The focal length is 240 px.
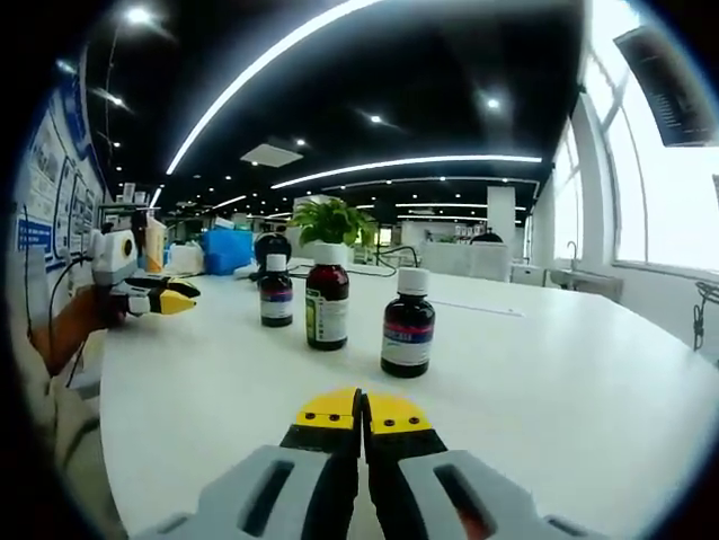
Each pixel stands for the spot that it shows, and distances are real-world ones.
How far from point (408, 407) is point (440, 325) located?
0.291 meters

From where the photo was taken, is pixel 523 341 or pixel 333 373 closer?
pixel 333 373

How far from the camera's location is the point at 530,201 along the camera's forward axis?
462.4 cm

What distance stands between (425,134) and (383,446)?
4037mm

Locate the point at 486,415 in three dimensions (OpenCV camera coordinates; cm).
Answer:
(9.4, 10.9, 13.6)

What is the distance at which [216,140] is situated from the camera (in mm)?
3402

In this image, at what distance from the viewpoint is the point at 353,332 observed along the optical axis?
32.0cm

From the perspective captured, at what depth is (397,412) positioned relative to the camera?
0.081 m

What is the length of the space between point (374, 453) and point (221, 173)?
20.668ft

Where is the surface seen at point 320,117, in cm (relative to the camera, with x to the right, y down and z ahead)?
(-61.3, -231.2, 306.1)

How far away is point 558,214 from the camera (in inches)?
111.87

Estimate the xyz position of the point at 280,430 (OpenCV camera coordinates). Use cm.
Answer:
(-5.4, 10.4, 12.5)

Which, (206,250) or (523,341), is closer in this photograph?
(523,341)

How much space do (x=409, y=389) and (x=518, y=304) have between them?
1.513 ft

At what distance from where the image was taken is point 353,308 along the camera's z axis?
17.35 inches

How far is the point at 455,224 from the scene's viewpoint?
5.140 metres

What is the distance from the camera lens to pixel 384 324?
21.2cm

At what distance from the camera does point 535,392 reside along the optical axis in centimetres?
14.9

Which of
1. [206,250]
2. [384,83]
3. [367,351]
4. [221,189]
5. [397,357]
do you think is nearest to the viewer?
[397,357]

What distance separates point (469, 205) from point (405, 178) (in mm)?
1625

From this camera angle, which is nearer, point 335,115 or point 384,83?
point 384,83

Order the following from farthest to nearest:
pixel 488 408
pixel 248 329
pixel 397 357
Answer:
pixel 248 329, pixel 397 357, pixel 488 408

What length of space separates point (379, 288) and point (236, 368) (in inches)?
19.42
